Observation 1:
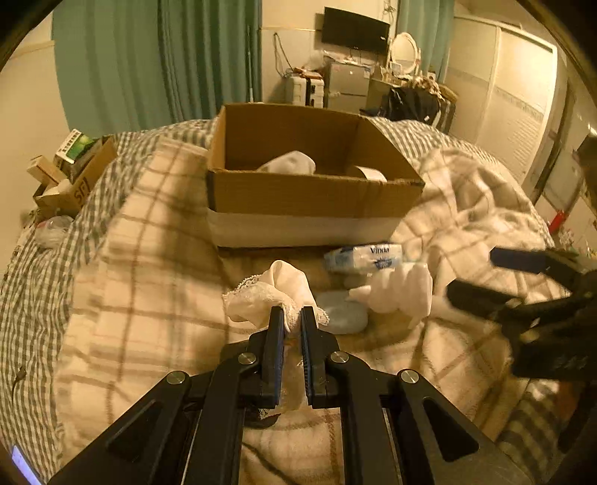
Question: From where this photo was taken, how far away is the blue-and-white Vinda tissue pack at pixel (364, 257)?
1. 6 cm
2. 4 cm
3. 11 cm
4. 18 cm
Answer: 4.

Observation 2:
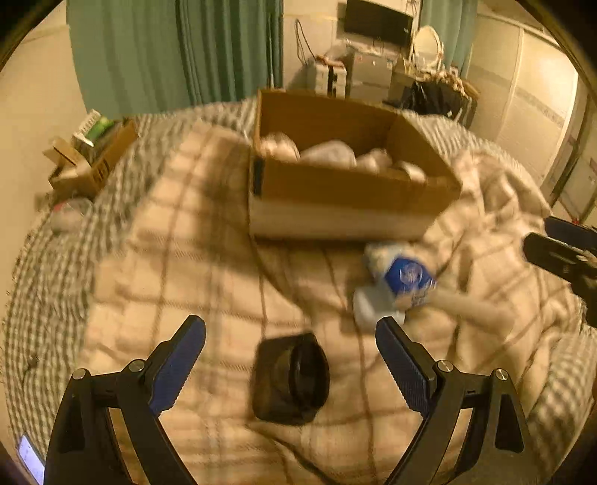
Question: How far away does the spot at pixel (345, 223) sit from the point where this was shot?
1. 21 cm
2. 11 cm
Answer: 1.

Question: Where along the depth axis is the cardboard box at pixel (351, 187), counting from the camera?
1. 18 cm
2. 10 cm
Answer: 1.

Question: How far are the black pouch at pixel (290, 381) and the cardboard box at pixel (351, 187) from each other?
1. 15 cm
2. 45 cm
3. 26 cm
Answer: 1.

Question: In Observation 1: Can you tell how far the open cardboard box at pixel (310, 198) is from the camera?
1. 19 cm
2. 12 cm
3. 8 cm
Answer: 1.

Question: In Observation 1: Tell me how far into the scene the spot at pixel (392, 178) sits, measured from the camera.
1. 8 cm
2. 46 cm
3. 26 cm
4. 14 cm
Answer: 3.

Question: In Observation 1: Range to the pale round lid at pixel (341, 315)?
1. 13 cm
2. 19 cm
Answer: 2.

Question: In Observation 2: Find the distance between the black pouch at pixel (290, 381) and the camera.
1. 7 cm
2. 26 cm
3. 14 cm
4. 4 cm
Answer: 3.

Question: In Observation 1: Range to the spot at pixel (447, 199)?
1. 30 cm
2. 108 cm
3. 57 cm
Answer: 1.

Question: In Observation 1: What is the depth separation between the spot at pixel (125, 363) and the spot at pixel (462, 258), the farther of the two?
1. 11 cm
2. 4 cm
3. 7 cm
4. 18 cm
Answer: 3.

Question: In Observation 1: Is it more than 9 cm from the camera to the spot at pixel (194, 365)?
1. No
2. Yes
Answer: 2.

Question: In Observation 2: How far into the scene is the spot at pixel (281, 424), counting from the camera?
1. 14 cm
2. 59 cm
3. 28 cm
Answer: 1.

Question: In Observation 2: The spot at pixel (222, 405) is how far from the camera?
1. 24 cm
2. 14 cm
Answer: 2.

